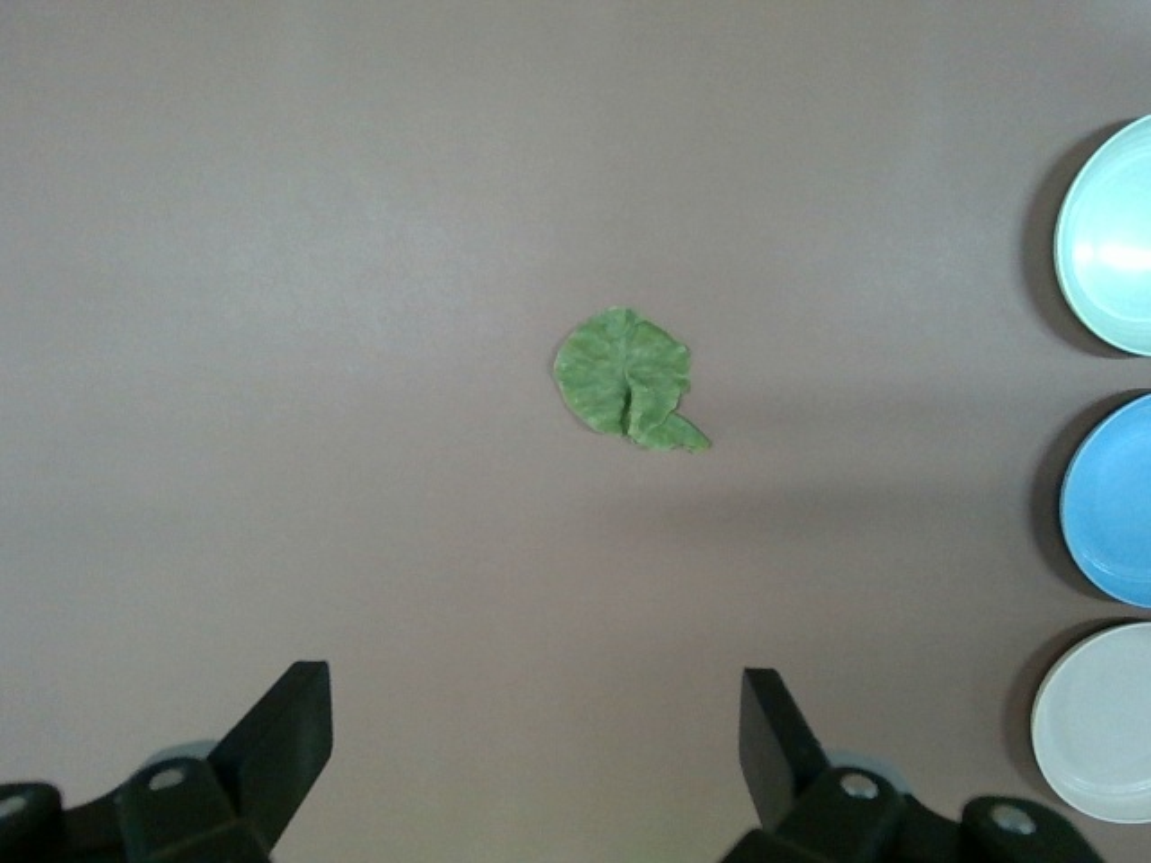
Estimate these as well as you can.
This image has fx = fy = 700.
To get to the plate seen at 1105,216, does the crinkled dull-green lettuce leaf need to travel up or down in the frame?
up

hey, in this photo is the plate seen at 1105,216 on the left or right side of the crinkled dull-green lettuce leaf?
right

Is the 8 inches opening of the gripper wide enough for the crinkled dull-green lettuce leaf?
yes

